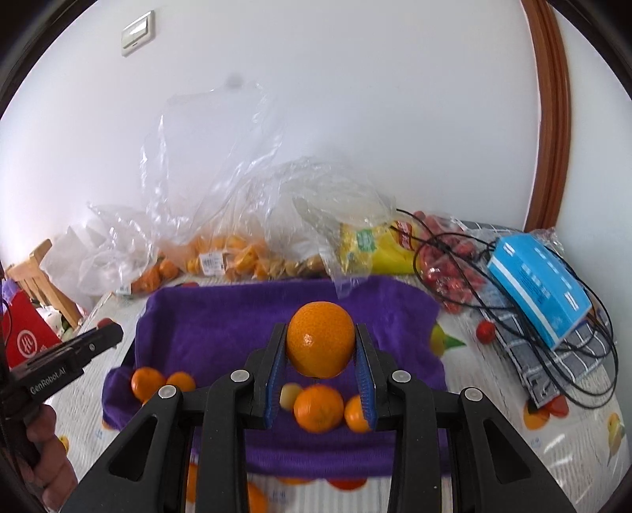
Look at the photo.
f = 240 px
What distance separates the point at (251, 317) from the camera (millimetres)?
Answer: 303
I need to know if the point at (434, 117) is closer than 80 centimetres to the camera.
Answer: Yes.
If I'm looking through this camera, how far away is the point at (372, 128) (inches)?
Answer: 14
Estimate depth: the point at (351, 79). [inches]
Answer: 12
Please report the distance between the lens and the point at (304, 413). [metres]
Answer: 0.17
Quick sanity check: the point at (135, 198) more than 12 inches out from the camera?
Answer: Yes.
